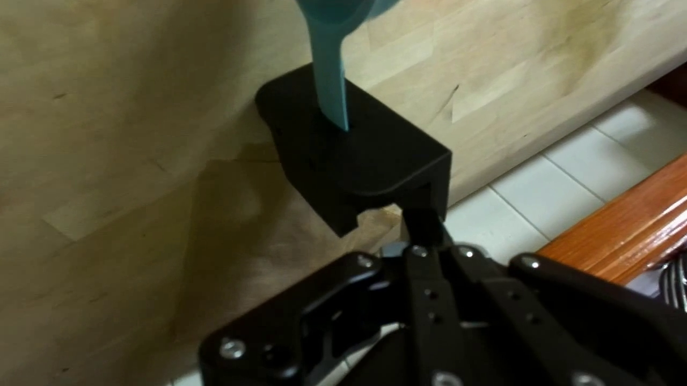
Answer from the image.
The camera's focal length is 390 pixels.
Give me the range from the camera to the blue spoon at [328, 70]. 13.8 cm
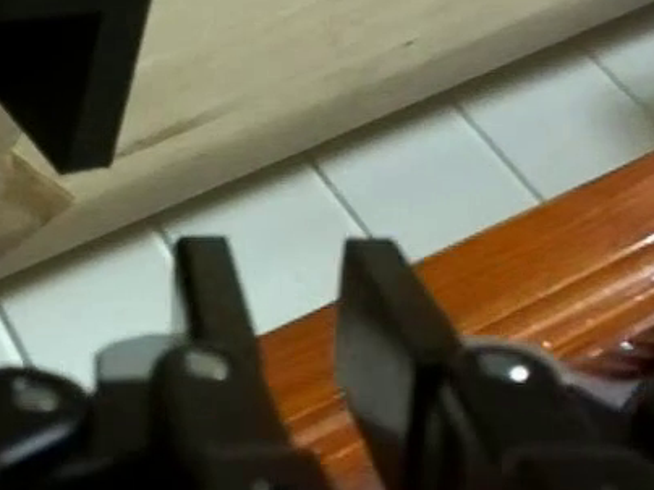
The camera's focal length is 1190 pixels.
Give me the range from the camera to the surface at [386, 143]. 54.9 cm
